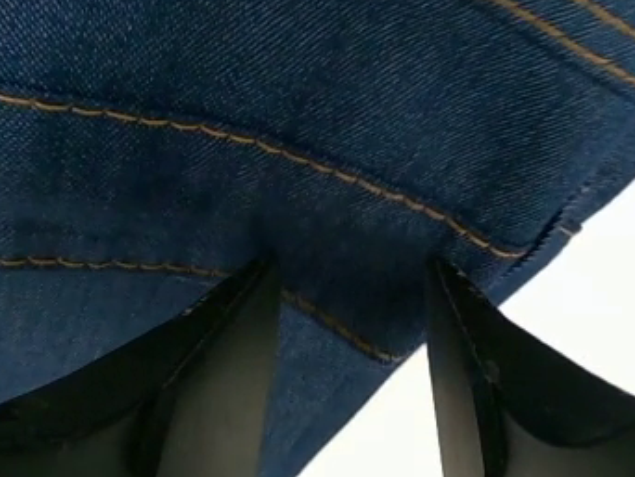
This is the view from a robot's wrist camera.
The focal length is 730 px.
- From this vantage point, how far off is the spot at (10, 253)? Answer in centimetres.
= 15.0
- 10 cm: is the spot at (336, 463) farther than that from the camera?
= Yes.
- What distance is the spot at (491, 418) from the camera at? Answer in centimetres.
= 7.1
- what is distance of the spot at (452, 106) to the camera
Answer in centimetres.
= 15.0
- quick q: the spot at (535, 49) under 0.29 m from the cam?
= Yes.
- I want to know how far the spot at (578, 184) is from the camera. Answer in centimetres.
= 16.9
